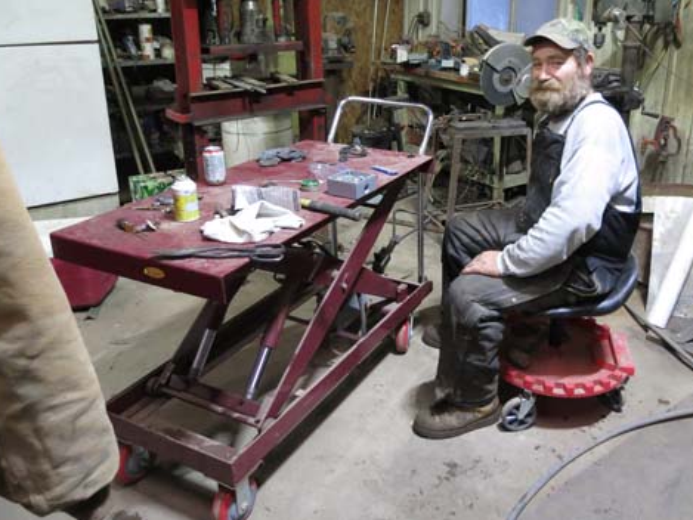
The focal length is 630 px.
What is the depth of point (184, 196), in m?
1.761
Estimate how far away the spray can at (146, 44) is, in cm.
408.6
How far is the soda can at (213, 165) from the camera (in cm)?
202.9
